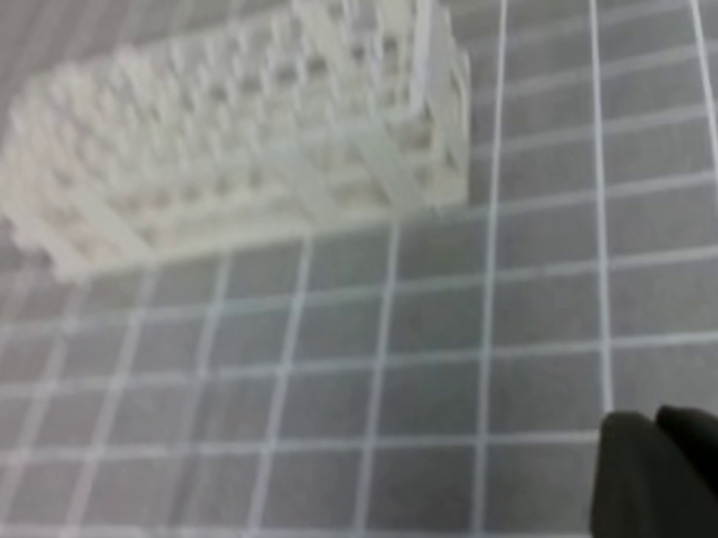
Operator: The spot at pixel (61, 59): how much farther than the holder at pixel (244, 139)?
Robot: Around 23.1 cm
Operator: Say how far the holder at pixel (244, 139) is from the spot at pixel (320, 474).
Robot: Around 15.5 cm
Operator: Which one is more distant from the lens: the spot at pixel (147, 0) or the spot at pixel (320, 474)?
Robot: The spot at pixel (147, 0)
